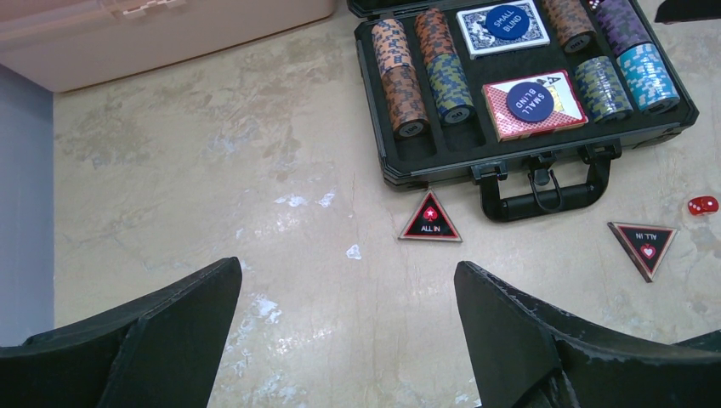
(1) Would a 40 cm advance of the TCP along its approach vector fall short of the case handle @ (564, 199)? (Y/N)
Solution: N.
(2) Would a 10 cm advance of the TCP along its approach vector fall short of the red die? (Y/N)
Solution: Y.
(3) The red die - right of the hand or not? (Y/N)
Solution: Y.
(4) Relative to my fingertips, how far to the side is the case handle @ (564, 199)? A rough figure will do. Tell me briefly.
Solution: Taken left-right from the claw, the case handle @ (564, 199) is located 22 cm right.
